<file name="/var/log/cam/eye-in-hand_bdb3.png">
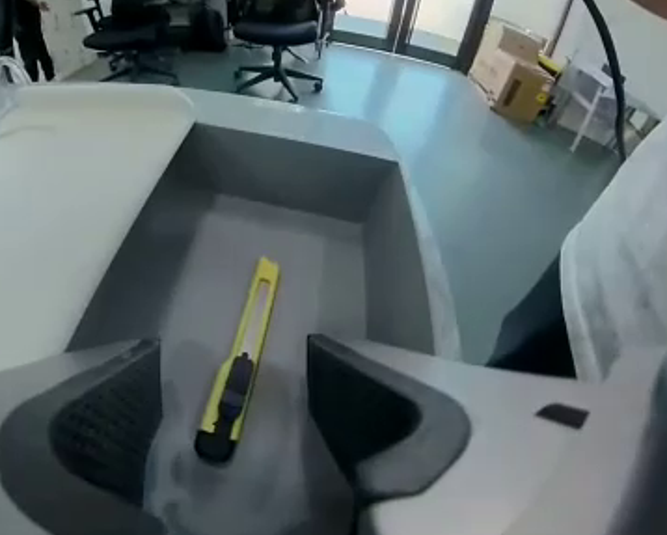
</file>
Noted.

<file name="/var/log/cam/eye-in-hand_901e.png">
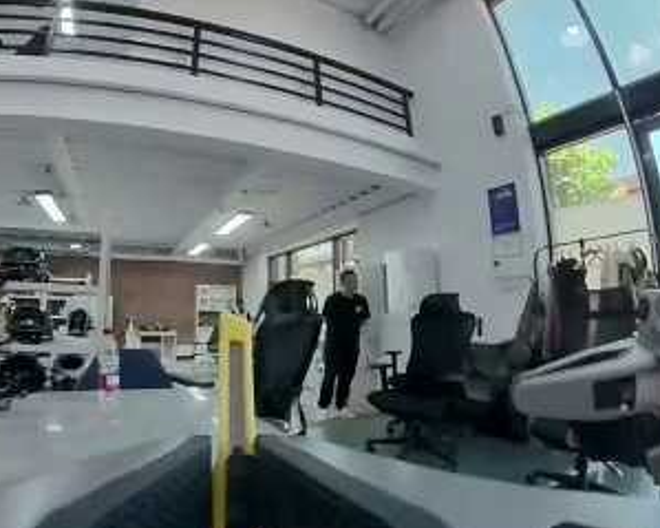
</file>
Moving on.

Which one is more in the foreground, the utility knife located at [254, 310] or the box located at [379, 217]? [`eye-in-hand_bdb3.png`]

The utility knife.

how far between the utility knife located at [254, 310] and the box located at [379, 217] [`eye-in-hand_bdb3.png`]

8.9 centimetres.

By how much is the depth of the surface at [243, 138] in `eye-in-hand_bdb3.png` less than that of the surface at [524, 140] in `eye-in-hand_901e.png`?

291.2 centimetres.

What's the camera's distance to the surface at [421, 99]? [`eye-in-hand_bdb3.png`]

196.8 centimetres.

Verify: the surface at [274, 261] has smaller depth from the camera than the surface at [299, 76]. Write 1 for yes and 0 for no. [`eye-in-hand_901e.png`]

0

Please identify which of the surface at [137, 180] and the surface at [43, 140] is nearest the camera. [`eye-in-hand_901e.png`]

The surface at [43, 140].

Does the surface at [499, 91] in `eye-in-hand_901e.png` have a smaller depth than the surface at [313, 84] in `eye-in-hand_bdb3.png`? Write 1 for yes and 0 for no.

0

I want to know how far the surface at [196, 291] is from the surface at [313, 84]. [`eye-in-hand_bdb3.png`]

211.7 centimetres.

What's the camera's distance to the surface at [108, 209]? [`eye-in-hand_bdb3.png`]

7.3 centimetres.

